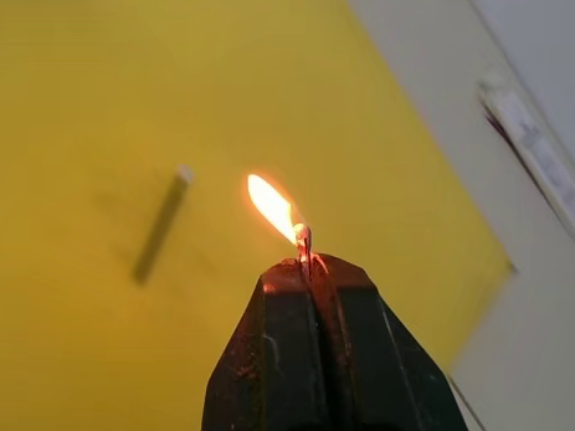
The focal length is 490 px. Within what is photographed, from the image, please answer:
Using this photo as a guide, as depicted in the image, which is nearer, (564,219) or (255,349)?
(255,349)

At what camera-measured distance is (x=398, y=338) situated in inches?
2.76

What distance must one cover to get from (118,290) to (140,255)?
1.7cm

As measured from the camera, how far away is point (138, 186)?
0.642 ft

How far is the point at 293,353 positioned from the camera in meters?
0.065

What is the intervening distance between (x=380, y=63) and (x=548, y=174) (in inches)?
9.22

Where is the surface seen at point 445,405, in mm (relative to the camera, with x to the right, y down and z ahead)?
(20, 25, 62)

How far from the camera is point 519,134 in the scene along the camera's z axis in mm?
476

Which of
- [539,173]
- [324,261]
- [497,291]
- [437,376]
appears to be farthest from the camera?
[539,173]

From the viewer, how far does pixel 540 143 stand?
1.616 feet

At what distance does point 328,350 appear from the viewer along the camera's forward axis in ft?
0.228

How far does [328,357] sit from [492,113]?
1.530 ft

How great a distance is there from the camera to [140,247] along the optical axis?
0.186 meters

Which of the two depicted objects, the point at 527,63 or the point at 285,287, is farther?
the point at 527,63

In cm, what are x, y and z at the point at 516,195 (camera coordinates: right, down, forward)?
(20.7, -1.8, 44.5)

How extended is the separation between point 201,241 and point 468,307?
0.183 m

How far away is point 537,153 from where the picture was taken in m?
0.480
